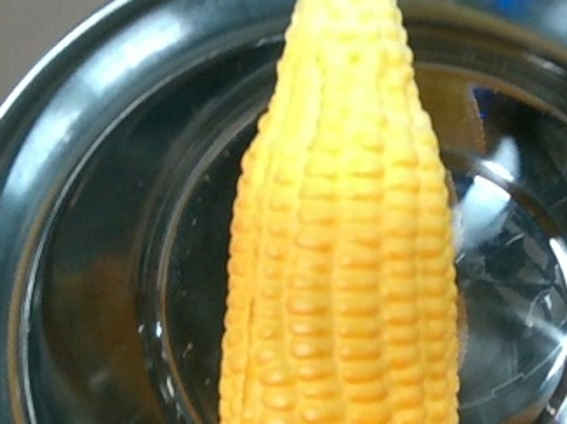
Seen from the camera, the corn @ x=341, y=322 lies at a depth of 0.119 m.
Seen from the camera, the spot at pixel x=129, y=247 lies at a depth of 0.218 m.
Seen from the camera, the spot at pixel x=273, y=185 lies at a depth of 0.123 m.
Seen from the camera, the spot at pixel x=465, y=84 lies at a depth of 0.189 m.
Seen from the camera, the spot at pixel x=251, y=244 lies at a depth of 0.126 m.
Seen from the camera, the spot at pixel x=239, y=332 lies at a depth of 0.127 m.
